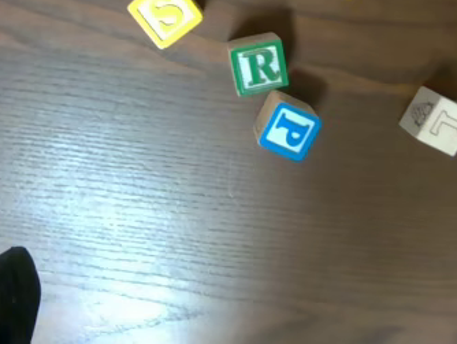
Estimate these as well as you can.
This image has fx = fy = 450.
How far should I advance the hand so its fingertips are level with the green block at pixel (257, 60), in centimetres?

16.7 cm

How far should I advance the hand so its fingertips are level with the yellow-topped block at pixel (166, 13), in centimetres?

16.5 cm

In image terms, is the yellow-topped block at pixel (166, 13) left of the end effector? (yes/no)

Yes

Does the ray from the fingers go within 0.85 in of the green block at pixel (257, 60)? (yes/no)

Yes

